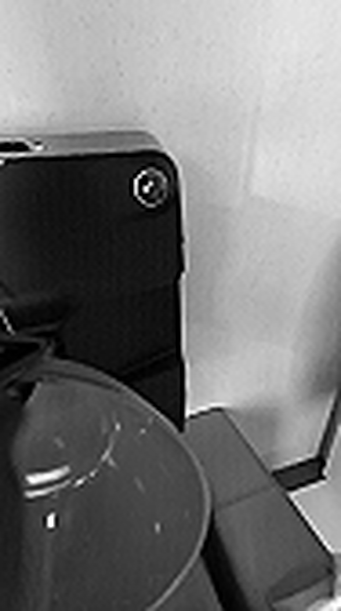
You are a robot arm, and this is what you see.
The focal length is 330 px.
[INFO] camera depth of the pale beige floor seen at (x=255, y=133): 83.3 centimetres
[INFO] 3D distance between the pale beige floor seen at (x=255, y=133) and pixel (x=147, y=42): 32.4 centimetres
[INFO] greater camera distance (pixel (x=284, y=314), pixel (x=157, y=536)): Pixel (x=284, y=314)
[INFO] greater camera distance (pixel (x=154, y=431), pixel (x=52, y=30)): Pixel (x=52, y=30)
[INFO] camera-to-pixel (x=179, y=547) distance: 16.2 centimetres
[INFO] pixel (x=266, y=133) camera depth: 84.2 centimetres
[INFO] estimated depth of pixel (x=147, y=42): 68.3 centimetres
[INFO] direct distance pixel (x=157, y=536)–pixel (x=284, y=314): 103.0 centimetres
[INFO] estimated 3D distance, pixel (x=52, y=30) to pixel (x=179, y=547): 82.6 centimetres
